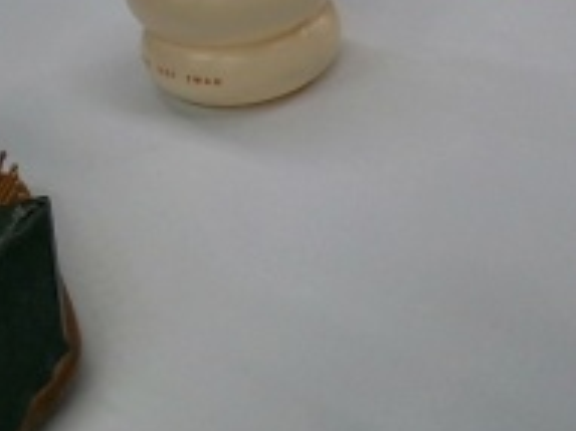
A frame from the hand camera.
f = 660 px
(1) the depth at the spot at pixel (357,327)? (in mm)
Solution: 213 millimeters.
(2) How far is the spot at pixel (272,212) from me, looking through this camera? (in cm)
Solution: 25.9 centimeters.
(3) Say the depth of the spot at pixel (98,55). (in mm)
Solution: 377 millimeters.
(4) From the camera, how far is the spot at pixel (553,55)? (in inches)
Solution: 12.7 inches.
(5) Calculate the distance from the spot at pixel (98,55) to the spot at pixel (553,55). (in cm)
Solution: 24.9 centimeters.
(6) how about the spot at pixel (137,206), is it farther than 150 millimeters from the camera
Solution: Yes.
